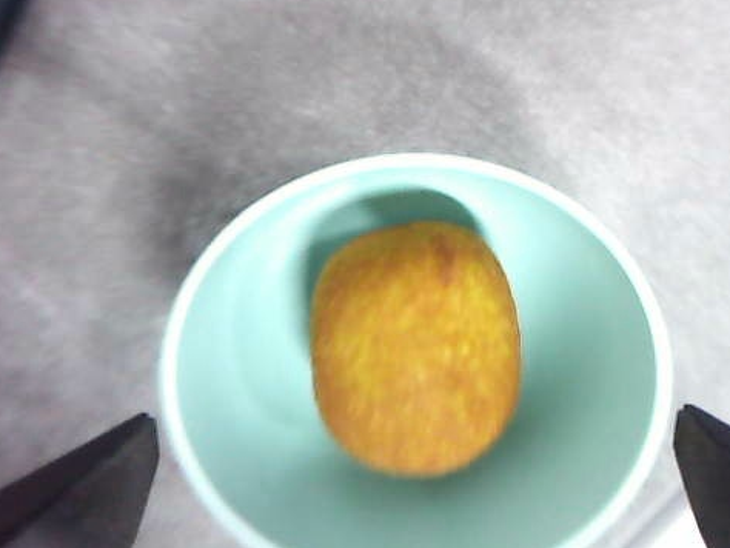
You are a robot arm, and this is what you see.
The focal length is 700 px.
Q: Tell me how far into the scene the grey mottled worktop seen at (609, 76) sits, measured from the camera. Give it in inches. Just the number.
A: 7.6
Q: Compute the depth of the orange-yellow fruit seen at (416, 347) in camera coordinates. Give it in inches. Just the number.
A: 6.9
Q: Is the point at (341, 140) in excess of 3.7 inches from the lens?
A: yes
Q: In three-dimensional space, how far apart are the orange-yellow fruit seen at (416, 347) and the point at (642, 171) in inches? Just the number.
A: 3.5
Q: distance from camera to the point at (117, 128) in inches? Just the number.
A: 8.3
